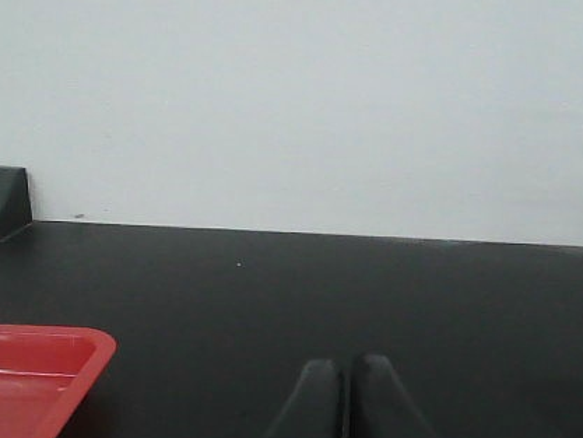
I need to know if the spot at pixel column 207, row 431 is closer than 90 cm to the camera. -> yes
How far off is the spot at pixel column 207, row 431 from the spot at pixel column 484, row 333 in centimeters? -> 27.6 cm
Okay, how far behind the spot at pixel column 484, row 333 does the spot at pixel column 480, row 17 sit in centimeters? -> 18.7 cm
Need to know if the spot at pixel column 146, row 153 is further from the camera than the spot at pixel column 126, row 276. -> yes
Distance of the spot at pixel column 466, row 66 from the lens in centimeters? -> 81.8 cm
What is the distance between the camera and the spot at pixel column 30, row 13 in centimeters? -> 83.8 cm
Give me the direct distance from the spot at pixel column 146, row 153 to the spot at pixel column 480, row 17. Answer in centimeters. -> 43.4 cm
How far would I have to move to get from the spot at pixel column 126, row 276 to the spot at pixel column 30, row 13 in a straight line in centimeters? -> 34.1 cm
